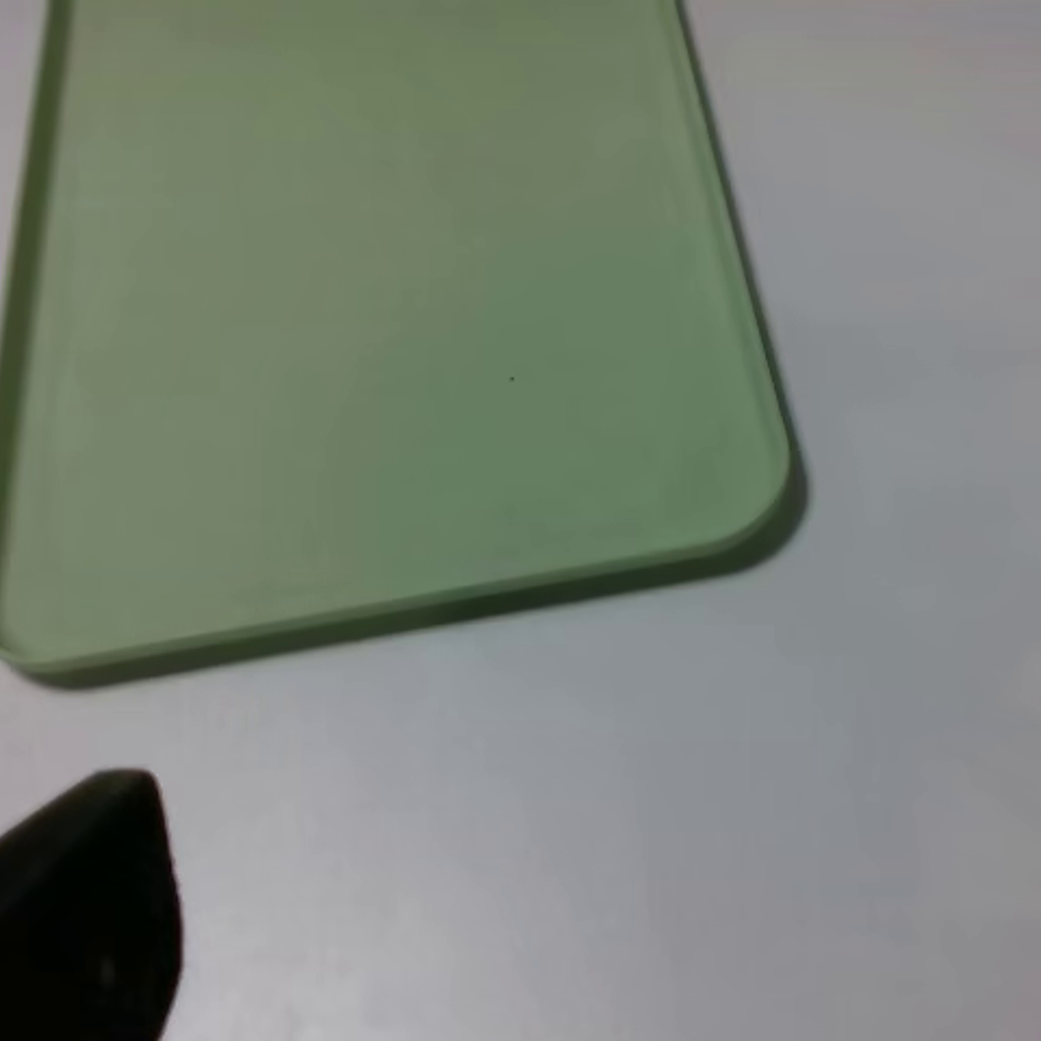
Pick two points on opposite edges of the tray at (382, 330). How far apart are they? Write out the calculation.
True size ≈ 24.8 cm
Opposite edges: (1, 338), (760, 338)
Size in the image = 760 - 1 = 759 px
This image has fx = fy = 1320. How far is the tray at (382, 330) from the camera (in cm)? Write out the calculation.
Depth = focal length * true size / size in the image = 1320 * 24.8 / 759 = 43.1 cm
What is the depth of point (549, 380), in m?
0.420
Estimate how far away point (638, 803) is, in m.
0.352
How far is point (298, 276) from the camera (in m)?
0.447
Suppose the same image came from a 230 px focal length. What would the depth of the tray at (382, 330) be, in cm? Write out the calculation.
Depth = focal length * true size / size in the image = 230 * 24.8 / 759 = 7.5 cm
